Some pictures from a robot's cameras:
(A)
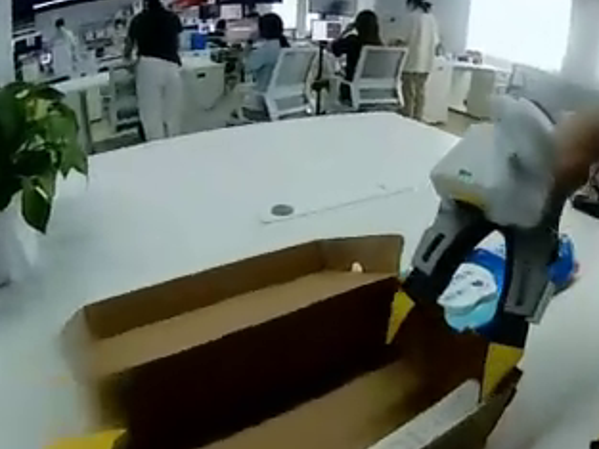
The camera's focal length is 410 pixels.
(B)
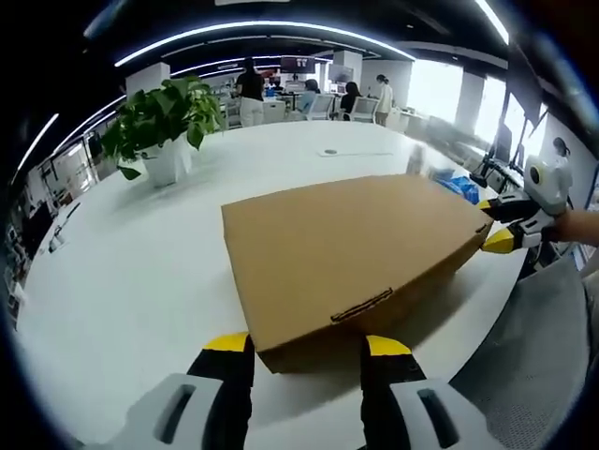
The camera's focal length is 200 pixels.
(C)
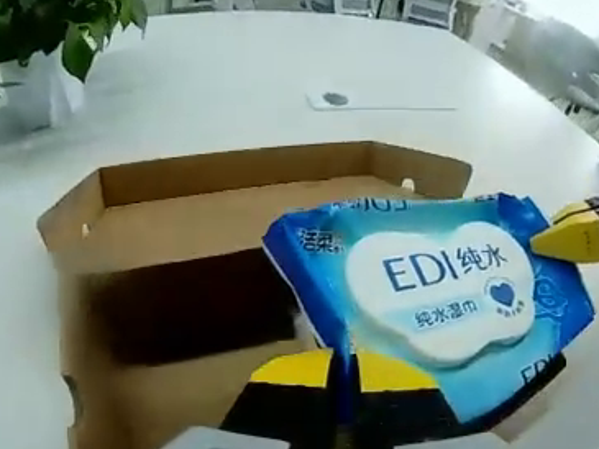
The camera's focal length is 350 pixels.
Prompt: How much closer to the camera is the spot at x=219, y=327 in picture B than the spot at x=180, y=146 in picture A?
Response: 83.9 cm.

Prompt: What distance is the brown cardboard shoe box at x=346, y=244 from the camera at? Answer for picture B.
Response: About 12.6 cm.

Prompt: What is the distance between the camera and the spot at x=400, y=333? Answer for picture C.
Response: About 12.5 cm.

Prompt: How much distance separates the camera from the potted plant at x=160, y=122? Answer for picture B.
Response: About 27.3 cm.

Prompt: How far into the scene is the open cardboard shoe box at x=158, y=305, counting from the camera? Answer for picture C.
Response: About 22.0 cm.

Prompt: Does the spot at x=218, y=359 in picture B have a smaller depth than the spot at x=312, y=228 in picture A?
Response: Yes.

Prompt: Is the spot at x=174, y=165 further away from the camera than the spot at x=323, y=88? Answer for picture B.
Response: No.

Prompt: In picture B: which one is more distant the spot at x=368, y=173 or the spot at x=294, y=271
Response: The spot at x=368, y=173.

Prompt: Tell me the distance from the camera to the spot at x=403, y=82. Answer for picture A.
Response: About 345.0 cm.

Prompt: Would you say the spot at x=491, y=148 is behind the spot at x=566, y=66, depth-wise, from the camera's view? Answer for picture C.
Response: No.

